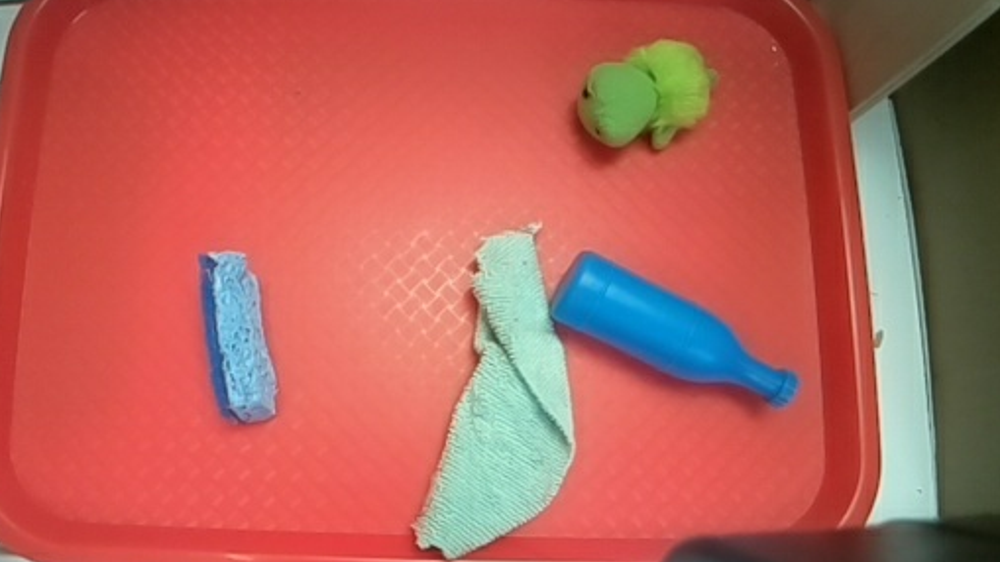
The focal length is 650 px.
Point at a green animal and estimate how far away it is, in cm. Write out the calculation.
Location: (653, 93)
Opposite edges: (631, 55), (667, 142)
Size in the image = √((667 − 631)² + (142 − 55)²) = 94 px
Actual size ≈ 4.4 cm
Depth = focal length × actual size / size in the image = 650 × 4.4 / 94 = 30.4 cm
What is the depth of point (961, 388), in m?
0.283
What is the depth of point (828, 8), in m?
0.307
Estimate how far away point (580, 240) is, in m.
0.292
